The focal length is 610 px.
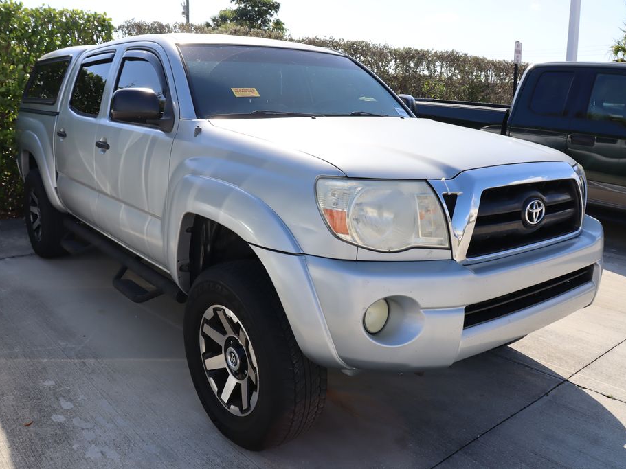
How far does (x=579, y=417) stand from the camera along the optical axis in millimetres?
2988

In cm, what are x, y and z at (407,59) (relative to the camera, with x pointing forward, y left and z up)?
(1378, -215, 398)

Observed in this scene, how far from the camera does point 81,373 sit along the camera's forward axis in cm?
328

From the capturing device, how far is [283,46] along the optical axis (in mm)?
3797

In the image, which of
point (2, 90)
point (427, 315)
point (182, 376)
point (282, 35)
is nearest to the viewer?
point (427, 315)

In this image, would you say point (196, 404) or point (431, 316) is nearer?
point (431, 316)

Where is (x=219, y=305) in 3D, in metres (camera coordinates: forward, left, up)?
(2.55, 0.39, -0.30)

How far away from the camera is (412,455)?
2661 mm

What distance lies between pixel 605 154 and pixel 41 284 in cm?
530

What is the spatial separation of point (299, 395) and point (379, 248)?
654 mm

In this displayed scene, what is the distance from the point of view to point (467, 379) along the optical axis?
336 centimetres

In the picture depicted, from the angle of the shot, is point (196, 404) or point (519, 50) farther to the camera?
point (519, 50)

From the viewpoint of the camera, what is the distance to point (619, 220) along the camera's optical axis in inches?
239

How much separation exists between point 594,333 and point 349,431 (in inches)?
81.3

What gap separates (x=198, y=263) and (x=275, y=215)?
2.72 ft

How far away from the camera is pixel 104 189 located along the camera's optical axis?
12.4 feet

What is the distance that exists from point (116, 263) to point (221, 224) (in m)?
2.84

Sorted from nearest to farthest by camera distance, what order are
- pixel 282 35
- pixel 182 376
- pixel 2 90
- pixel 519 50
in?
pixel 182 376
pixel 2 90
pixel 519 50
pixel 282 35

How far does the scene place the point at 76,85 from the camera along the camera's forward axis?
4.49m

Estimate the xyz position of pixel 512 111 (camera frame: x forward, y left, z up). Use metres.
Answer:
(6.70, -2.19, 1.35)

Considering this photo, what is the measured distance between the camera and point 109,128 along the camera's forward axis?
3.69 m

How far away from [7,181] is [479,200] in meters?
5.95

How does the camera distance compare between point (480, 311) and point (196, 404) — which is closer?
point (480, 311)
